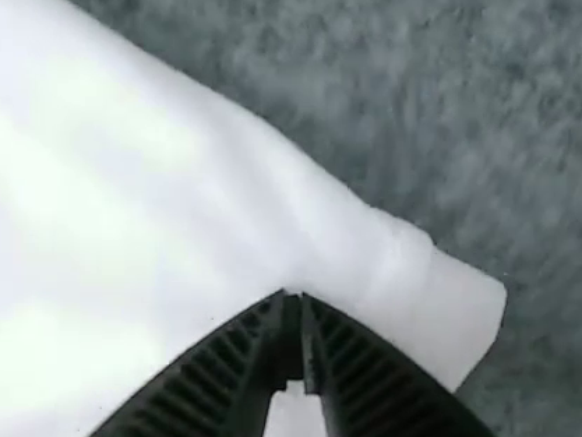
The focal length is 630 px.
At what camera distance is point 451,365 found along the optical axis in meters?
0.125

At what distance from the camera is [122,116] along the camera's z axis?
11.4 centimetres

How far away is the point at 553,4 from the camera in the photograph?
10.8cm

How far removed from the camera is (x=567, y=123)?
0.114 metres

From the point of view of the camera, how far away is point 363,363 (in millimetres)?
106

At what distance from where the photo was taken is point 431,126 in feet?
0.377

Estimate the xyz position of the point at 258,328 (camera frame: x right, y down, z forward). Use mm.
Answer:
(-6, 21, 117)

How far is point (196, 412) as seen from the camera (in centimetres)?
9.7

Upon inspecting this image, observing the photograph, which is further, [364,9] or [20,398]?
[20,398]

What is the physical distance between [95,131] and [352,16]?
0.163 feet

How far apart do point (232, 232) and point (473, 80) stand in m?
0.052

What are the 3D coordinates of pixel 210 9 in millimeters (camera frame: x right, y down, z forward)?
(-14, -35, 109)

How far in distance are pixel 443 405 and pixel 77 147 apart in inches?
3.05

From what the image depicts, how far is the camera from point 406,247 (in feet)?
0.389

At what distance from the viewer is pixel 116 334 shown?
0.420 feet

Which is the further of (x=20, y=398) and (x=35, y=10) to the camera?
(x=20, y=398)

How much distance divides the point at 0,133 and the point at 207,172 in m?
0.037

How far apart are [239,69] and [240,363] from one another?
5.1cm

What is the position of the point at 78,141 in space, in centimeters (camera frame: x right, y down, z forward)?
(-3.8, -1.4, 11.6)

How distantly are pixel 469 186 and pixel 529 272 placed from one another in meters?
0.022
